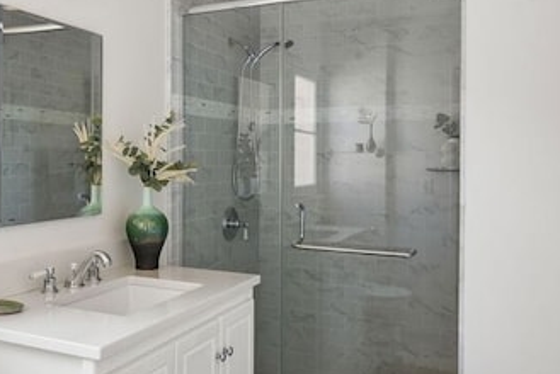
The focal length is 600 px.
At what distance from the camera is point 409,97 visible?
8.80 feet

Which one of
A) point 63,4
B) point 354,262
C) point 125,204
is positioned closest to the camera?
point 63,4

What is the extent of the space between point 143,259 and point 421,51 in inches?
57.4

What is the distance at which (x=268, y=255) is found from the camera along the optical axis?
297 centimetres

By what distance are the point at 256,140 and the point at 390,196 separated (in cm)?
68

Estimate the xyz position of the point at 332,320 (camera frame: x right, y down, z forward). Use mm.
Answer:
(239, 637, 2963)

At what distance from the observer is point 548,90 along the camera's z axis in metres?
2.16

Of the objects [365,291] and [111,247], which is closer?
[111,247]

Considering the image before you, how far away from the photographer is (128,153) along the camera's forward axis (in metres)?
2.28

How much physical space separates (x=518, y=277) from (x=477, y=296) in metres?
0.15

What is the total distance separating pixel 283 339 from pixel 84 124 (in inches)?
58.3

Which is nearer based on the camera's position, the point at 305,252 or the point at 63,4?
the point at 63,4

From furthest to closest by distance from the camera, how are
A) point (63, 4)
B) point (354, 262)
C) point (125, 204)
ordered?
point (354, 262)
point (125, 204)
point (63, 4)

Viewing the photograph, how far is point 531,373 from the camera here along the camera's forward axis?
2207mm

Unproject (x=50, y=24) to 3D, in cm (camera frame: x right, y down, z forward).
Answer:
(-79, -56, 193)

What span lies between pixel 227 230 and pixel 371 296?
740 millimetres

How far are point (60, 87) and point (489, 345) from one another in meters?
1.75

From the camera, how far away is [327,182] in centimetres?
285

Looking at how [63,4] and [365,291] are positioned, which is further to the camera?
[365,291]

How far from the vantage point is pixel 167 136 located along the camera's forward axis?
261cm

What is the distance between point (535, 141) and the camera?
85.7 inches

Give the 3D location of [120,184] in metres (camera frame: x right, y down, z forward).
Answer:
(-0.66, -0.01, 2.38)

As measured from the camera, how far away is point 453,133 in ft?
8.53
